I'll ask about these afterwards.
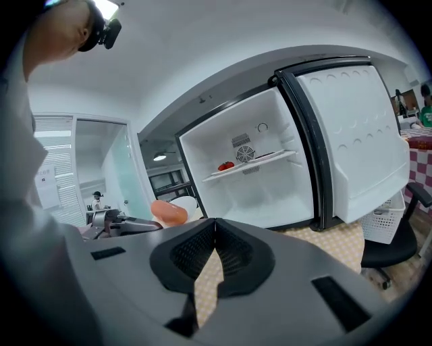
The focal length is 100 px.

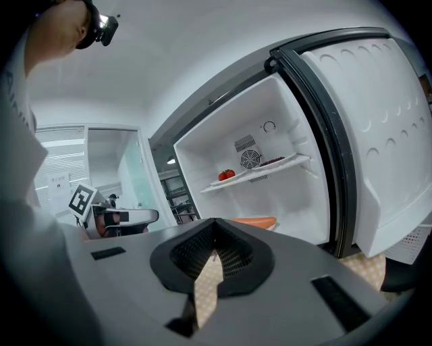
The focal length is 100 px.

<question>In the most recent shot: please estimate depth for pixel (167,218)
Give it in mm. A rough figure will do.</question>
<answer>1440</answer>
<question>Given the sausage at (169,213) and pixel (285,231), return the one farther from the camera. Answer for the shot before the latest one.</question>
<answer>pixel (285,231)</answer>
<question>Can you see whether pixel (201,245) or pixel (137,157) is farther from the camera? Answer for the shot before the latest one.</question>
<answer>pixel (137,157)</answer>
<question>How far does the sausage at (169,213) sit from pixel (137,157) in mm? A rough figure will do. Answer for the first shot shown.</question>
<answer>1732</answer>
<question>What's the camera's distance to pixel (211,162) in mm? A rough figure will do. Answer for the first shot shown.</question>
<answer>503</answer>
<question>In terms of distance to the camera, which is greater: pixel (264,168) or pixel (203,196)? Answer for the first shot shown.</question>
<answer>pixel (264,168)</answer>
